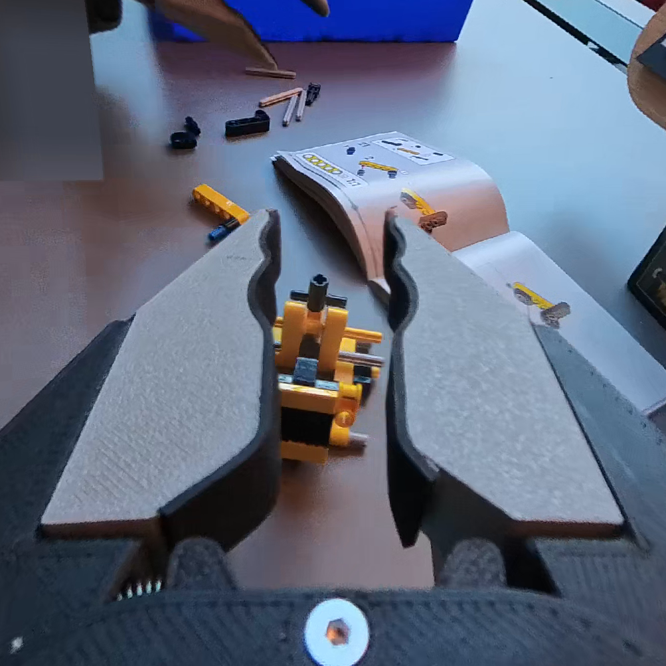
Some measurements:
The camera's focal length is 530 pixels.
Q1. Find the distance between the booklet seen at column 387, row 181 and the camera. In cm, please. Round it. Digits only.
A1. 29

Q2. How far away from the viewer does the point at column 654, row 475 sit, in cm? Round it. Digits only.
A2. 7

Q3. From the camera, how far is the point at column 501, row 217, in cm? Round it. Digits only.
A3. 31

